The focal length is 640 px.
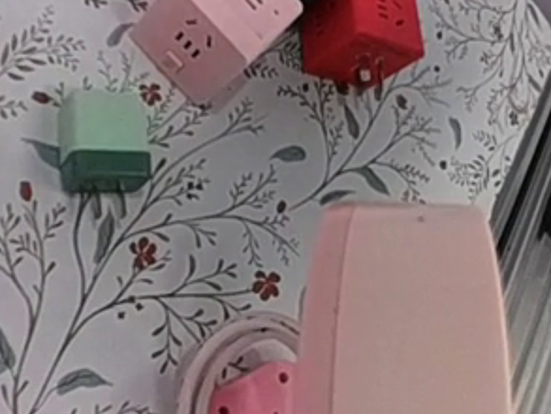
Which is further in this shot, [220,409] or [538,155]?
[538,155]

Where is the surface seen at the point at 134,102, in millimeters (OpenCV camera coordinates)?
(-70, -51, 311)

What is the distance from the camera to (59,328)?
0.286 m

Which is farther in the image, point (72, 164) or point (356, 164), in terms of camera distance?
point (356, 164)

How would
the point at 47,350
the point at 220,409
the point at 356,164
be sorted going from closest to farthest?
the point at 47,350 < the point at 220,409 < the point at 356,164

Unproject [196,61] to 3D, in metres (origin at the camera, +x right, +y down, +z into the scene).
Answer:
(-0.043, -0.077, 0.335)

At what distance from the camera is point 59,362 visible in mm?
282

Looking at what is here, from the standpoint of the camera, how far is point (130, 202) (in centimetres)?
32.4

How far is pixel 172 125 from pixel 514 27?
0.402 m

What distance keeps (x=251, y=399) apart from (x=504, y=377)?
0.240 meters

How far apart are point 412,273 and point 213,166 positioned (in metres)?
0.276

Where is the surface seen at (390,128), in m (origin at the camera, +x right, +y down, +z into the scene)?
(0.080, -0.055, 0.446)

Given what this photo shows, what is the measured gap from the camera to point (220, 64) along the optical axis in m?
0.328

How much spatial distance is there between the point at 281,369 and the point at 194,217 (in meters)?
0.092

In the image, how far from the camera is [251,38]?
319mm

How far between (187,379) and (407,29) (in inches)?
9.82

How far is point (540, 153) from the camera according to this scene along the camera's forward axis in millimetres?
553

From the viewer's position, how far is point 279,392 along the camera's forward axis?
0.309 m

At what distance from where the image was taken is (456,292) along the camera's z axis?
8.6 centimetres

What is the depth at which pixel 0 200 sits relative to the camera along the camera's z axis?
0.287 metres

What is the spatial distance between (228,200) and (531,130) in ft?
1.099

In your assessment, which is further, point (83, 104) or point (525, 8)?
point (525, 8)

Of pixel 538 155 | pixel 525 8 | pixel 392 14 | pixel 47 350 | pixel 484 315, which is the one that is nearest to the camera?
pixel 484 315
